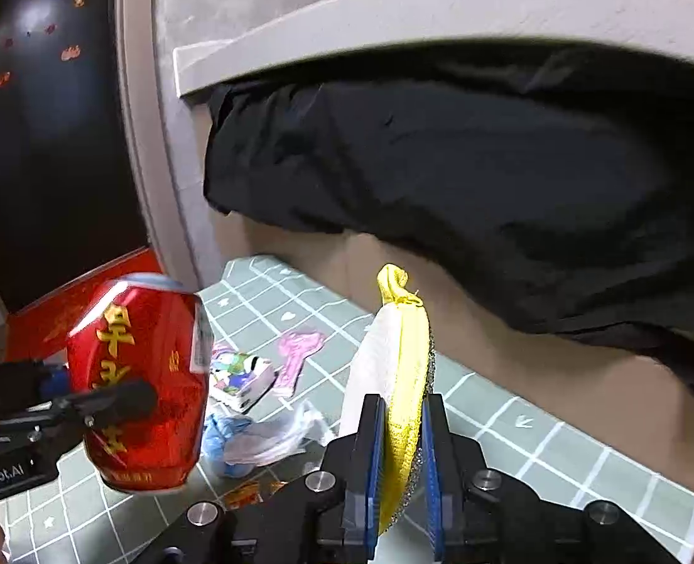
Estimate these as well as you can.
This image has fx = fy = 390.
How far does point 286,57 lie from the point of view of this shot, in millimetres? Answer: 350 millimetres.
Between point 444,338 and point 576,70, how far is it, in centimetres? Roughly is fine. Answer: 26 centimetres.
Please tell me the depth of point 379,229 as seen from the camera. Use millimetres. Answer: 369 millimetres.
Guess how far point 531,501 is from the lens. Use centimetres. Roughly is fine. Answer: 6 centimetres.
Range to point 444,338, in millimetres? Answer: 357 millimetres.
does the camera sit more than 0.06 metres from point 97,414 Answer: Yes.
